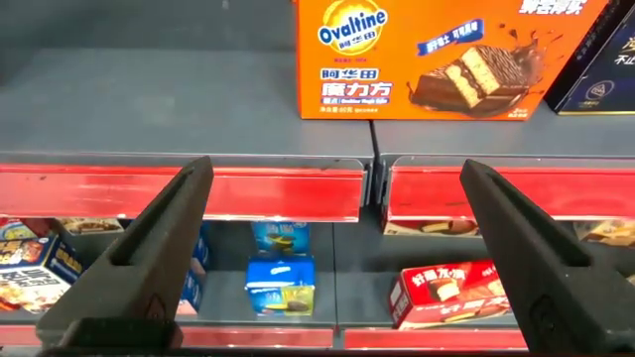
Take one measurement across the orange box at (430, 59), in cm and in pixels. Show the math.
Physical span ≈ 17.8 cm
Edges: (298, 59), (567, 59)
Apparent span = 567 - 298 = 269 px
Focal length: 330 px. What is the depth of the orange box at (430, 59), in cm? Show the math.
Distance = focal length · physical span / apparent span = 330 · 17.8 / 269 = 21.8 cm
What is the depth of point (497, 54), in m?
0.211
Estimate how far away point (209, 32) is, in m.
0.332
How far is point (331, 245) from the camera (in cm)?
64.1
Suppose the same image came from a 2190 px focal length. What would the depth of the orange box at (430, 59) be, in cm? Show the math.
Distance = focal length · physical span / apparent span = 2190 · 17.8 / 269 = 144.9 cm
